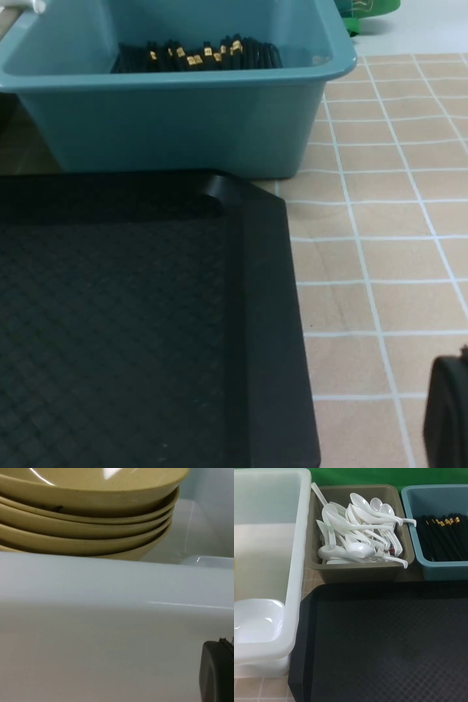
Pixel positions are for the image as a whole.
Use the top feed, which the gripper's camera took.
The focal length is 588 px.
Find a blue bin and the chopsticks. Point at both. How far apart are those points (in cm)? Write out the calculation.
Blue bin: at (172, 123), depth: about 36.9 cm
Chopsticks: at (199, 55), depth: about 57.1 cm
Difference across the image: about 10.7 cm
Depth difference = 57.1 - 36.9 = 20.2 cm
Straight-line distance = sqrt(difference across the image^2 + depth difference^2) = sqrt(10.7^2 + 20.2^2) = 22.9 cm
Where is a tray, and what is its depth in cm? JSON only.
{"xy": [29, 312], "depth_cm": 31.6}
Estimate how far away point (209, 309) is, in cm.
31.7
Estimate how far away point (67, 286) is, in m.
0.331
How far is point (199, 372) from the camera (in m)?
0.284
